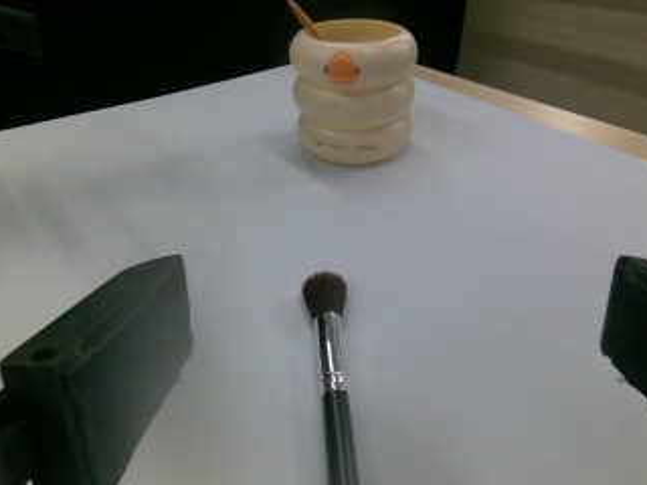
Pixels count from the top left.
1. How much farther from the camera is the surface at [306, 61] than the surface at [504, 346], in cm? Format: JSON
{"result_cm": 11.8}
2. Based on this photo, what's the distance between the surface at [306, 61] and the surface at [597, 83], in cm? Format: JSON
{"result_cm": 135.8}
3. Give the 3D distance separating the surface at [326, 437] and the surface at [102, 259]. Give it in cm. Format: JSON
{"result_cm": 19.7}
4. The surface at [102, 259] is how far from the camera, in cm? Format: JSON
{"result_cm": 29.5}
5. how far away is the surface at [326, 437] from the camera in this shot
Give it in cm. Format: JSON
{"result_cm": 18.0}
